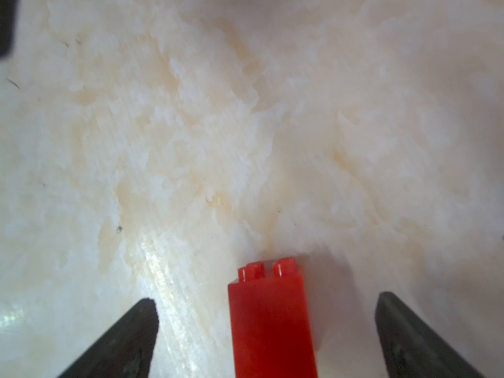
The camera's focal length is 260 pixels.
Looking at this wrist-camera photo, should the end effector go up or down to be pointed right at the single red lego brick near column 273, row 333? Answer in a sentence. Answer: To face the single red lego brick near column 273, row 333 head-on, the arm should shift in its camera frame down.
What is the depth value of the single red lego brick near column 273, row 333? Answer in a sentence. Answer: Judging by eye, the single red lego brick near column 273, row 333 is 10.7 centimeters from the camera.
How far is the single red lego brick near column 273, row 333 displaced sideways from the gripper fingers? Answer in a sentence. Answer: The arm's lateral step to align the jaws with the single red lego brick near column 273, row 333 is 0.2 centimeters to the right.
